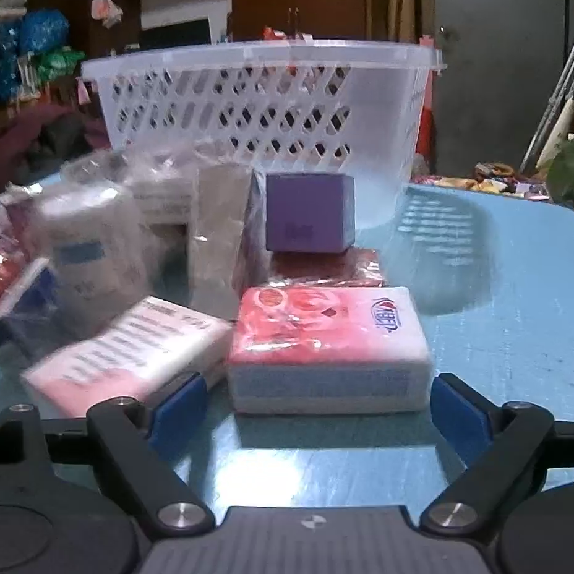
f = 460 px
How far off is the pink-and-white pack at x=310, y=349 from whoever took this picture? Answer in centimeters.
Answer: 16.0 centimeters
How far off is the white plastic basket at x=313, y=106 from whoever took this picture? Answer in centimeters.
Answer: 28.4 centimeters
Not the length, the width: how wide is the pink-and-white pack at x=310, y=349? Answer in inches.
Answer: 2.8 inches
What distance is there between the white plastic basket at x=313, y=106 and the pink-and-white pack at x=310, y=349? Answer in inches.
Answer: 7.2 inches
